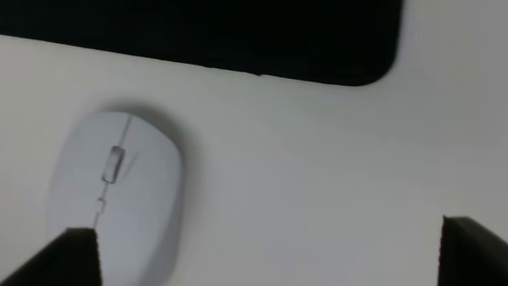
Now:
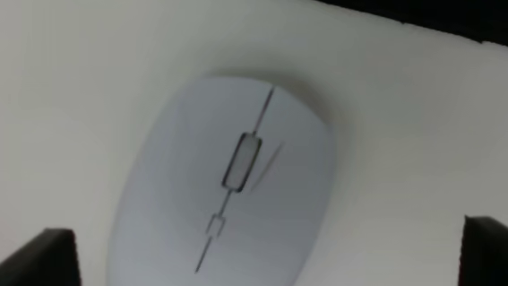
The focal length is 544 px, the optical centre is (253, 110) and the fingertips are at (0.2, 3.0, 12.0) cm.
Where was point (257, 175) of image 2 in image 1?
[123, 172]
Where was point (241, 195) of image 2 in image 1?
[115, 185]
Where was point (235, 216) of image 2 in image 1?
[112, 199]
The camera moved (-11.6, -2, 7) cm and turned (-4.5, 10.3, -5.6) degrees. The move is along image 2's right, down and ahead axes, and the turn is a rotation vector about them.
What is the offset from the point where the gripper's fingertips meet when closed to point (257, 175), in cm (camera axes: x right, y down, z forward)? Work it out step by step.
Same point in image 1: (123, 172)
Lens distortion: small
Corrected for the turn = (123, 172) rotated by (4.5, -10.3, 5.6) degrees = (11, 113)
Disparity in x = 11 − 257 = -246 px
Pixels from centre = 11 − 253 = -242 px
Depth = (focal length × move right − pixels from centre × move ahead) / disparity = (544 × (-11.6) − (-242) × 7) / (-246) = (-6310.4 − (-1694)) / (-246) = -4616.4 / (-246) = 18.8 cm
Right of the camera = (x − centre x) × depth / focal length = (257 − 253) × 18.8 / 544 = 0.1 cm
Down from the camera = (y − centre y) × depth / focal length = (175 − 110) × 18.8 / 544 = 2.2 cm
From the fingertips = (right, down, depth) − fingertips = (0.1, 2.2, 18.8) − (0.2, 3.0, 12.0) = (-0.1, -0.8, 6.8) cm
If I closed now, would that point be between the fingertips? no
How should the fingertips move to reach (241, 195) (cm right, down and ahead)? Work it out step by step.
Same point in image 1: (115, 185)
Lens distortion: small
Corrected for the turn = (115, 185) rotated by (4.5, -10.3, 5.6) degrees = (1, 126)
Disparity in x = 1 − 241 = -240 px
Pixels from centre = 1 − 253 = -252 px
Depth = (focal length × move right − pixels from centre × move ahead) / disparity = (544 × (-11.6) − (-252) × 7) / (-240) = (-6310.4 − (-1764)) / (-240) = -4546.4 / (-240) = 18.9 cm
Right of the camera = (x − centre x) × depth / focal length = (241 − 253) × 18.9 / 544 = -0.4 cm
Down from the camera = (y − centre y) × depth / focal length = (195 − 110) × 18.9 / 544 = 3.0 cm
From the fingertips = (right, down, depth) − fingertips = (-0.4, 3.0, 18.9) − (0.2, 3.0, 12.0) = (-0.6, 0.0, 6.9) cm
If I closed now, would that point be between the fingertips? no
